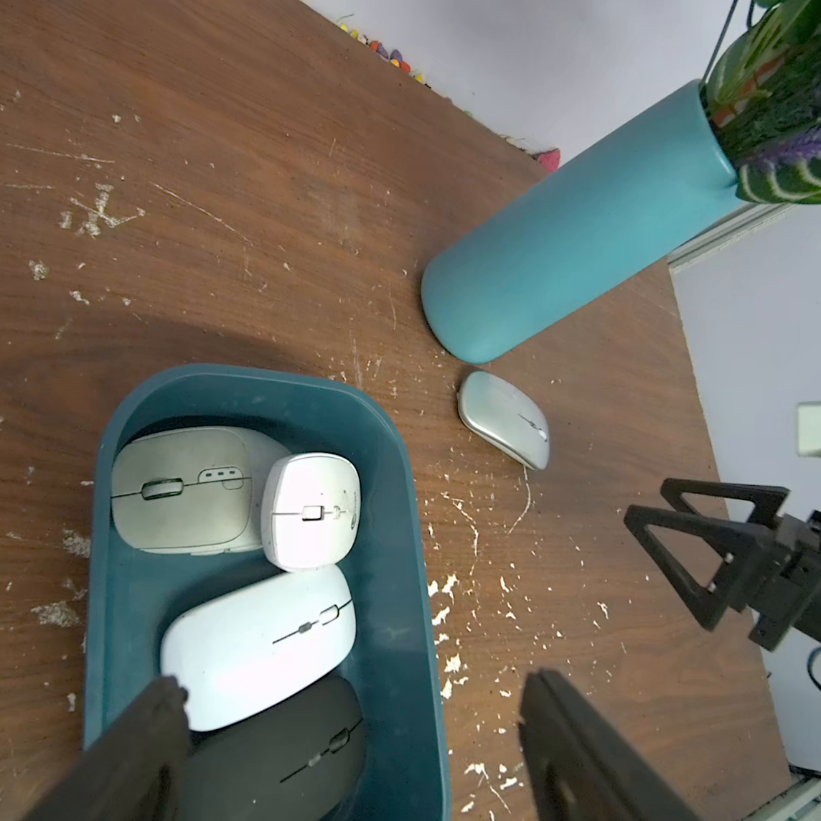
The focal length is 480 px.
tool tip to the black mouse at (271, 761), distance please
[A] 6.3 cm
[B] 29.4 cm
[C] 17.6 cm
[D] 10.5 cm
C
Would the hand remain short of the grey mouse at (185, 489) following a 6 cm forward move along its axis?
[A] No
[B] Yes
B
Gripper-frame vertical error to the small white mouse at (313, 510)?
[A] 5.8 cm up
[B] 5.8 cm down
B
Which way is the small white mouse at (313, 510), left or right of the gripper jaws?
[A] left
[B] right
A
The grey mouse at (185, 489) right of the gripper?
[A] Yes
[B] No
B
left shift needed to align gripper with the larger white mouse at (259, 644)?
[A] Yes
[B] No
A
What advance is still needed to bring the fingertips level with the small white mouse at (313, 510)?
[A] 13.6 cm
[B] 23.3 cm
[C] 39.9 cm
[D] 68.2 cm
A
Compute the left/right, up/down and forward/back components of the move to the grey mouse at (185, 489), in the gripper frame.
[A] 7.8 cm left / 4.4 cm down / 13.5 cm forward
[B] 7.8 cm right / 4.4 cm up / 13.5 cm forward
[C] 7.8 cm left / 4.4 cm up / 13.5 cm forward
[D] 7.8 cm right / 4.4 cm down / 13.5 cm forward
A
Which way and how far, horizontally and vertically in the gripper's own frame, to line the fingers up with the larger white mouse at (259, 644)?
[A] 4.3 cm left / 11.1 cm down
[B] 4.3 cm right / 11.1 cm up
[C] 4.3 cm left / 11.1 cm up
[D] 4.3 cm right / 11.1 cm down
A
